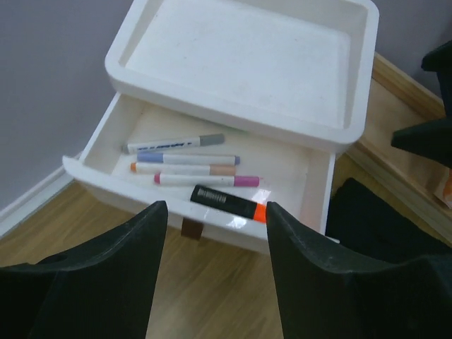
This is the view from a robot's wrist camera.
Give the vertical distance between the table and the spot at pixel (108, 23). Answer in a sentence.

Measured up from the table, the spot at pixel (108, 23) is at 18.2 cm.

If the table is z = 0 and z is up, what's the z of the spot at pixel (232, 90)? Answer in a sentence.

The spot at pixel (232, 90) is 24.1 cm above the table.

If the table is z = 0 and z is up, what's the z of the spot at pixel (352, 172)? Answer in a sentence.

Relative to the table, the height of the spot at pixel (352, 172) is 0.0 cm.

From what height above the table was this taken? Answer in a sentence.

The camera is 47.0 cm above the table.

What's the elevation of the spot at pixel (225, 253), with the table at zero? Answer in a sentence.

Relative to the table, the height of the spot at pixel (225, 253) is 0.0 cm.

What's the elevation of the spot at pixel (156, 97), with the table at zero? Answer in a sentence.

The spot at pixel (156, 97) is 24.1 cm above the table.

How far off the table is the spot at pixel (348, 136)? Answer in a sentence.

Measured up from the table, the spot at pixel (348, 136) is at 25.1 cm.

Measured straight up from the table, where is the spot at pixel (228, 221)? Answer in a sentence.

Measured up from the table, the spot at pixel (228, 221) is at 22.6 cm.

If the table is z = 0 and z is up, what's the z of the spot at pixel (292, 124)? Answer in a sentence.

The spot at pixel (292, 124) is 25.0 cm above the table.

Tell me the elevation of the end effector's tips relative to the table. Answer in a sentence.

The tool tip's height over the table is 32.6 cm.

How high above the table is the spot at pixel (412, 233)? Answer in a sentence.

The spot at pixel (412, 233) is 3.3 cm above the table.

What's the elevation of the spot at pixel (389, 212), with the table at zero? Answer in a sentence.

Relative to the table, the height of the spot at pixel (389, 212) is 3.6 cm.

